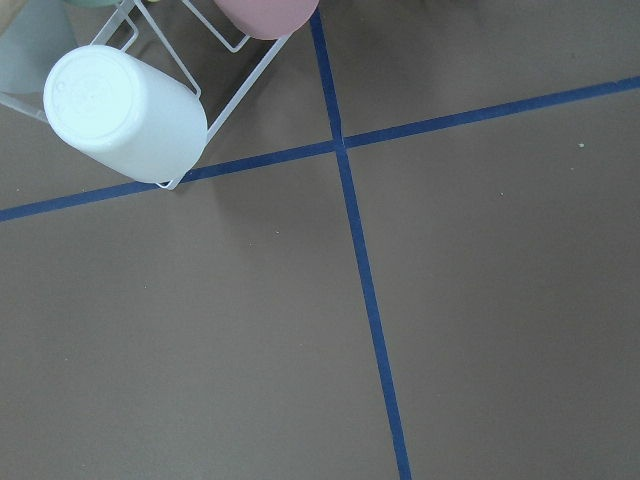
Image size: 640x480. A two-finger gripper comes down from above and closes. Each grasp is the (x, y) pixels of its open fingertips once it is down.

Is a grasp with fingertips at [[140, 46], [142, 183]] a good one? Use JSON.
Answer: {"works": true}

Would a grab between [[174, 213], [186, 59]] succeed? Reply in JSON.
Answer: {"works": false, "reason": "slips"}

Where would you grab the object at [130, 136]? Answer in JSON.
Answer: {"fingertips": [[95, 178], [161, 52]]}

